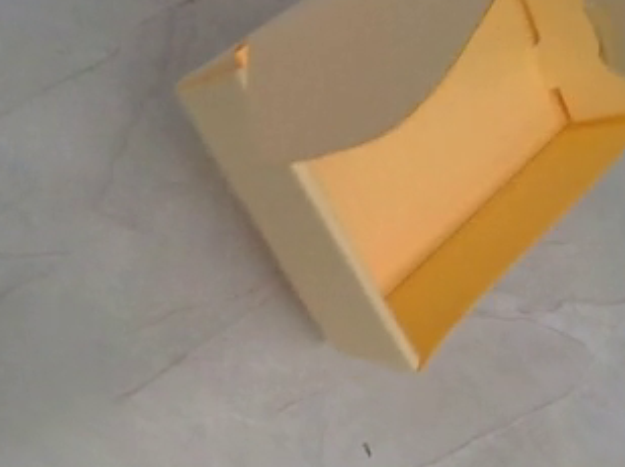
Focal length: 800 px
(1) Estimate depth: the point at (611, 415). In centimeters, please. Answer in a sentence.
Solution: From the viewpoint of this photo, the point at (611, 415) is 30.1 cm away.
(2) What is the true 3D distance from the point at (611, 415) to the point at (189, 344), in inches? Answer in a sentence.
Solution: The direct distance between the point at (611, 415) and the point at (189, 344) works out to 6.5 in.
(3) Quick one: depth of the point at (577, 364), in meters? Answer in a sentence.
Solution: The distance from the camera to the point at (577, 364) is 0.303 m.
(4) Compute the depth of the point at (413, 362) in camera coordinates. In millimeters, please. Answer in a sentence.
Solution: The z-distance from the camera to the point at (413, 362) is 224 mm.
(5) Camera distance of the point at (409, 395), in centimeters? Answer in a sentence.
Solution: The camera is separated from the point at (409, 395) by 27.6 cm.
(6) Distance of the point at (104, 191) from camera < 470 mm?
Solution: yep
